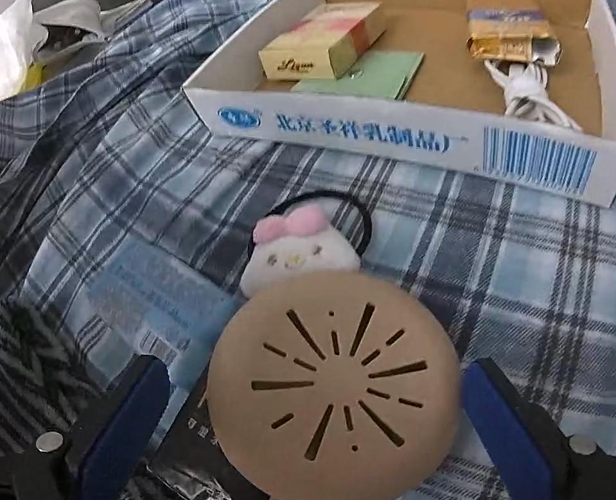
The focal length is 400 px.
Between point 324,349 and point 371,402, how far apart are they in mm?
22

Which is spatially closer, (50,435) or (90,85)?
(50,435)

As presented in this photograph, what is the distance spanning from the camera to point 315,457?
101mm

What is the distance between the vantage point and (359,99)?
164 millimetres

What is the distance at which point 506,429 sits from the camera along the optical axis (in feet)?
0.26

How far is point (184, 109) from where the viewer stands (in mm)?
284

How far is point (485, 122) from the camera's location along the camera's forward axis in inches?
5.52

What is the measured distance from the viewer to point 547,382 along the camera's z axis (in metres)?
0.12

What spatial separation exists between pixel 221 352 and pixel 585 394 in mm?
128

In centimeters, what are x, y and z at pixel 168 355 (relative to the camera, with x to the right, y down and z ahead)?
(-5.4, 4.1, 14.2)

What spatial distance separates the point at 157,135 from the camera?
271 millimetres

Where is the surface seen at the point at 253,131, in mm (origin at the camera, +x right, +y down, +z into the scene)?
(-32, -70, 225)

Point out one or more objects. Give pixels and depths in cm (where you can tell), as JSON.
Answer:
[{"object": "shallow cardboard box", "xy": [397, 140], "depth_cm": 17.7}, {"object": "dark packet", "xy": [211, 490], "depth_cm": 11.1}, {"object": "small plush hair tie", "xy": [297, 252]}, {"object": "blue plaid shirt", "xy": [602, 310], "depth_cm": 12.1}, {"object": "pale blue tissue pack", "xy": [160, 298], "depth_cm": 15.8}, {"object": "tan round silicone disc", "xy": [336, 391], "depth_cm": 11.3}]

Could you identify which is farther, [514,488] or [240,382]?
[240,382]

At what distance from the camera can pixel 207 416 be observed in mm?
127

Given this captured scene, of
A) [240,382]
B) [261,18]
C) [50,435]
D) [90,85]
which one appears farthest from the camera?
[90,85]

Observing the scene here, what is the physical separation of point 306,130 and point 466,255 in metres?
0.10

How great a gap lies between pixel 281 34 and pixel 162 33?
0.19 meters
